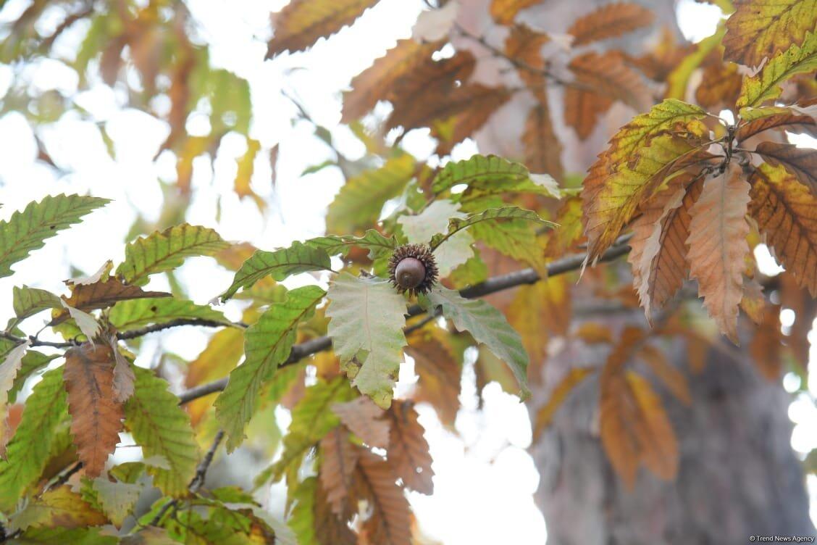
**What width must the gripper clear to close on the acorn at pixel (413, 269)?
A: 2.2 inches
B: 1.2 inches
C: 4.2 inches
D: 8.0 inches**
B: 1.2 inches

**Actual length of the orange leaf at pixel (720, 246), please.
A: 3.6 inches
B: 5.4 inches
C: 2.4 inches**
A: 3.6 inches

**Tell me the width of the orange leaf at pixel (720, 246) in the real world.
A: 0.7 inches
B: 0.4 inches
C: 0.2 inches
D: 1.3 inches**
D: 1.3 inches

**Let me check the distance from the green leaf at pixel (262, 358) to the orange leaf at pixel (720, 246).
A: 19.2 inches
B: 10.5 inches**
B: 10.5 inches

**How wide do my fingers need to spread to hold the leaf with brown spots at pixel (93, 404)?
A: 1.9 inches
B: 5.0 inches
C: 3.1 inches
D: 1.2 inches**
D: 1.2 inches

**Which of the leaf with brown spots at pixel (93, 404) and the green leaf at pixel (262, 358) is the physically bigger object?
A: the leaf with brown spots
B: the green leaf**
B: the green leaf

